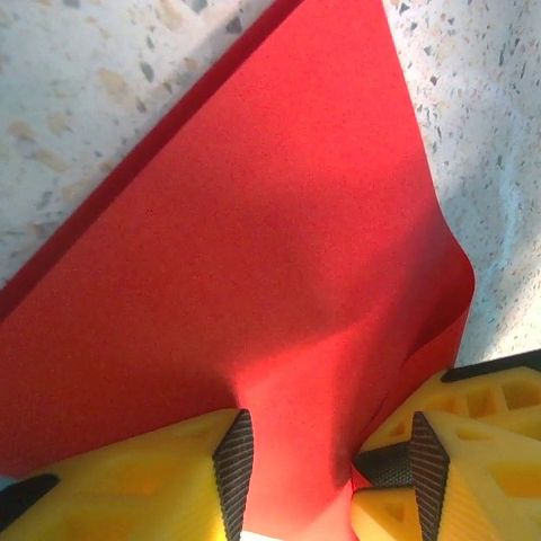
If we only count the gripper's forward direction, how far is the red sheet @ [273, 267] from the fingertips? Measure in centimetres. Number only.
1.1
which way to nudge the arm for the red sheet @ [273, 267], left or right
left
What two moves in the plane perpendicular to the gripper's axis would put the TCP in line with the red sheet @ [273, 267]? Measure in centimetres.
left 1.2, up 3.3
